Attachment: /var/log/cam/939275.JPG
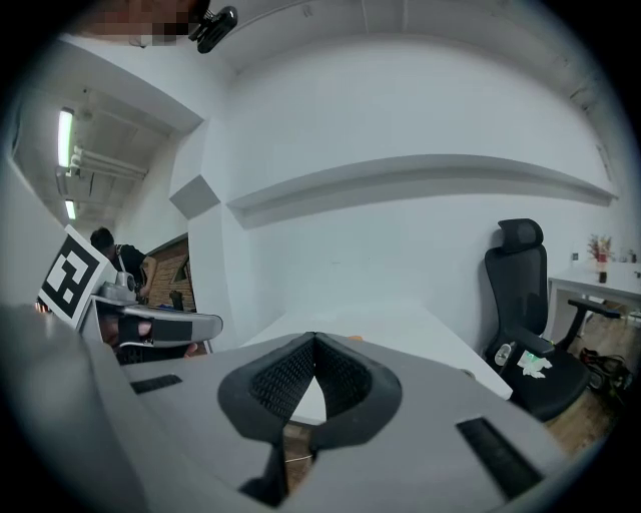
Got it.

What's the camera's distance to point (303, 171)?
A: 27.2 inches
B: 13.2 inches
A
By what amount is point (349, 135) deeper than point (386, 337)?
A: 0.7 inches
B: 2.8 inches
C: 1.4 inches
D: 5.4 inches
D
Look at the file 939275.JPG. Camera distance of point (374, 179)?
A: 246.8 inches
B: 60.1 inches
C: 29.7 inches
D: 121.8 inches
C
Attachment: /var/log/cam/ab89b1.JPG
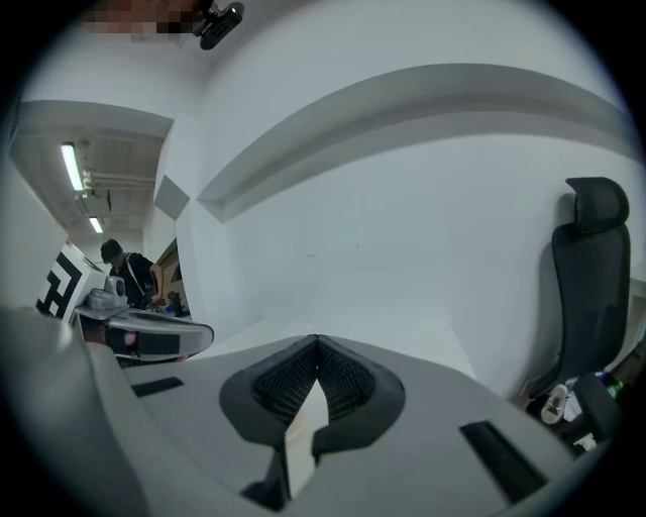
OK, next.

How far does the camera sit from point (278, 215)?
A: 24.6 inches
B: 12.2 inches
A
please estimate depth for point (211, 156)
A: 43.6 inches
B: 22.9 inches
B
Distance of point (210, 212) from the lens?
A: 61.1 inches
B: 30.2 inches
B
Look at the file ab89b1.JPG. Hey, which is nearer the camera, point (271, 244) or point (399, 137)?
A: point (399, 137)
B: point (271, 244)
A
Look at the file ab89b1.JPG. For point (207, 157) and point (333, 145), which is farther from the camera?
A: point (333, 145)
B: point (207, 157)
B
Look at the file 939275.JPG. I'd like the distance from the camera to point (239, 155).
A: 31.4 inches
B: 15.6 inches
A
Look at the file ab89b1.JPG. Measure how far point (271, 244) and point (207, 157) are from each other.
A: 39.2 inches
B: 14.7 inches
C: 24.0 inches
C
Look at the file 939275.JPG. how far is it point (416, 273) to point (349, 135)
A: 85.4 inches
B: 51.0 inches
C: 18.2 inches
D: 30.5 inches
D
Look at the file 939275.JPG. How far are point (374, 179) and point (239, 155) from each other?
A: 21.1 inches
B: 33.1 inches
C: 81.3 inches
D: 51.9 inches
B
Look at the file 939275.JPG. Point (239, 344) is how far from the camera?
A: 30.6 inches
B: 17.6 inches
A
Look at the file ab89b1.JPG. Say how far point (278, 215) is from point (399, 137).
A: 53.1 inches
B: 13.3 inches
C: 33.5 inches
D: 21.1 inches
D
